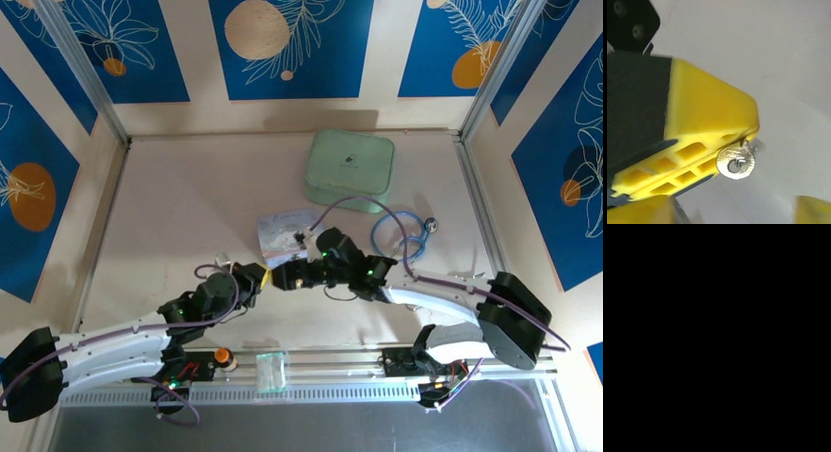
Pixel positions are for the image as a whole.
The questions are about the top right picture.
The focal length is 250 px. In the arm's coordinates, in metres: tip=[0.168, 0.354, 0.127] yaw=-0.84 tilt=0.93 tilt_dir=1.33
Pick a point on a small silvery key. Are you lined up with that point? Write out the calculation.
Small silvery key: pixel (737, 161)
Spot straight below the gripper: (827, 196)
Gap right in the image ≈ 0.000 m
Gap up in the image ≈ 0.018 m
Image right, in the arm's axes = (cos(yaw), sin(yaw)) = (cos(-0.84), sin(-0.84)) = (0.667, -0.745)
Image up, in the arm's axes = (-sin(yaw), cos(yaw)) = (0.745, 0.667)
Move = gap right * image right + gap up * image up = 0.000 * (0.667, -0.745) + 0.018 * (0.745, 0.667) = (0.013, 0.012) m
Goal = tip + move = (0.168, 0.354) + (0.013, 0.012) = (0.181, 0.366) m
Length of the move = sqrt(0.013^2 + 0.012^2) = 0.018 m
Lined up (within 0.02 m)? 0.018 < 0.02, so yes
